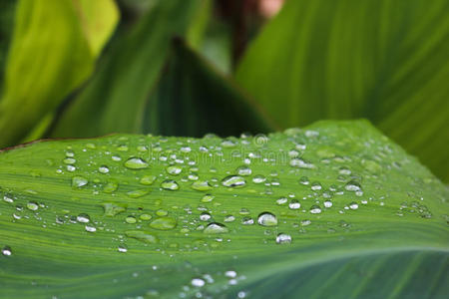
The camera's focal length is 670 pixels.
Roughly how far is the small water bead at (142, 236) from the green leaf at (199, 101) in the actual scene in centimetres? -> Approximately 12.7 cm
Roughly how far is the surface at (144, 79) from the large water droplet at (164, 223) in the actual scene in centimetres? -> Approximately 15.1 cm
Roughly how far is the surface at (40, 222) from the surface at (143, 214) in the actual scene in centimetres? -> Approximately 2.8 cm
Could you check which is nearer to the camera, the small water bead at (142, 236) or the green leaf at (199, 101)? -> The small water bead
